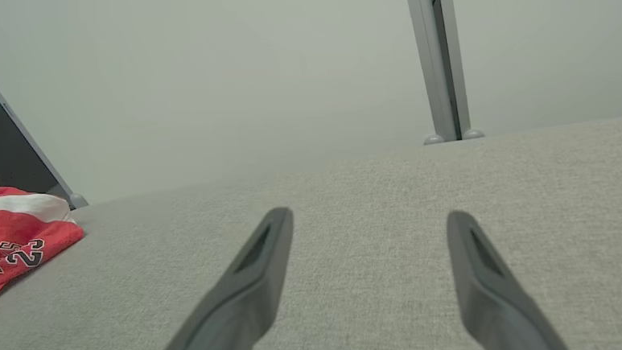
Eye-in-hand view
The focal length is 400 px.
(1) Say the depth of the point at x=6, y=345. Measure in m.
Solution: Roughly 0.35 metres.
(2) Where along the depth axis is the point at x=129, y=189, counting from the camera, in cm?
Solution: Roughly 108 centimetres.
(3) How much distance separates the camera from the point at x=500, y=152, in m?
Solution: Roughly 0.35 metres.
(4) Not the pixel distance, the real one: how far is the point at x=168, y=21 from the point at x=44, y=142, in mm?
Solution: Roughly 556 millimetres.
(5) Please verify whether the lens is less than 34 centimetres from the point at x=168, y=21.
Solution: No.
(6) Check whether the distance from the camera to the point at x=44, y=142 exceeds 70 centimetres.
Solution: Yes.
